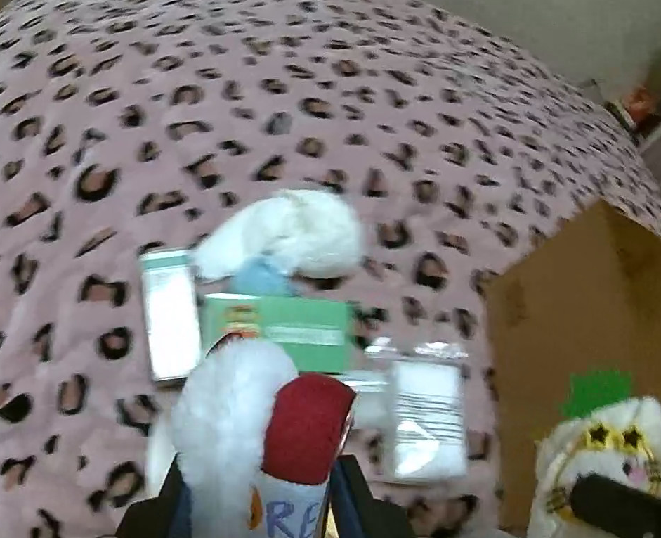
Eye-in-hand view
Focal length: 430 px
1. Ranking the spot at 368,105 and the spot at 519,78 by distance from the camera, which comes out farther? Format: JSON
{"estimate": "spot at 519,78"}
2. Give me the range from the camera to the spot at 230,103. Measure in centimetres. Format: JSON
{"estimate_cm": 43.2}
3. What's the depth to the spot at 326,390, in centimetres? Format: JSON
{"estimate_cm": 10.7}
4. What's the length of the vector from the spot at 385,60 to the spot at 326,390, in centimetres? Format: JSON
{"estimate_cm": 57.4}
